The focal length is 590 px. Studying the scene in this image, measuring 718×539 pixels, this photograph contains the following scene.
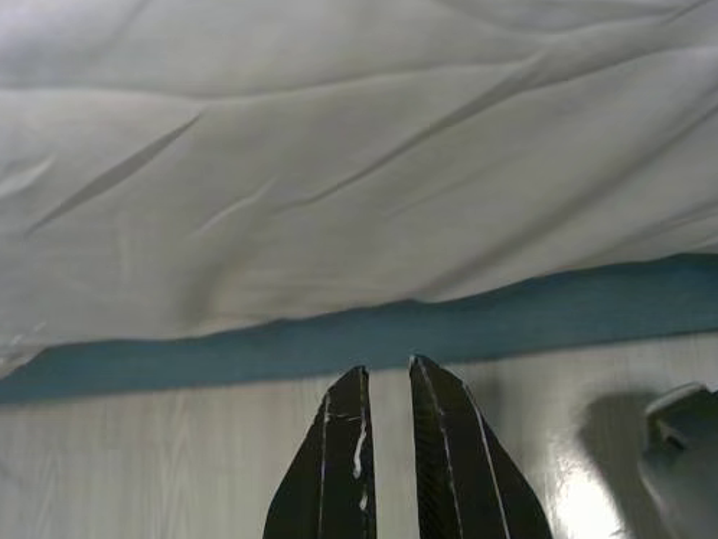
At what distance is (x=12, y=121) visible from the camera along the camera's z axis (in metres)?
0.158

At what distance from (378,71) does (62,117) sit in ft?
0.277

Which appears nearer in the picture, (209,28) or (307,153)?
(209,28)

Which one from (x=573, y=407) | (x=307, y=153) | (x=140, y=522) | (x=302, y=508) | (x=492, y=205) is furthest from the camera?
(x=140, y=522)

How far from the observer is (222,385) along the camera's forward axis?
629mm

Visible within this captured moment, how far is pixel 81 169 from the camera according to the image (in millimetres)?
168

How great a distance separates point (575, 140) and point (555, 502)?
40.9 centimetres

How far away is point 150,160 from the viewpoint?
16.4 centimetres

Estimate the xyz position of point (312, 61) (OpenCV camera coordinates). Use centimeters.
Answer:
(-1.1, -4.8, 13.7)

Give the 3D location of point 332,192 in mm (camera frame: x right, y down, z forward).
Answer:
(-8, -23, 181)

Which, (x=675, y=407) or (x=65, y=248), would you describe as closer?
(x=65, y=248)

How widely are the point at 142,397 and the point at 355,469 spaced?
2.224 feet

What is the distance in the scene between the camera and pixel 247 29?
0.131 metres

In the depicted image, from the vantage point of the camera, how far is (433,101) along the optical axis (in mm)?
148

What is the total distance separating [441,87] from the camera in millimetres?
144

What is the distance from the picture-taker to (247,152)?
16.1cm

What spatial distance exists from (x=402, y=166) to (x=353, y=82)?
1.41 inches
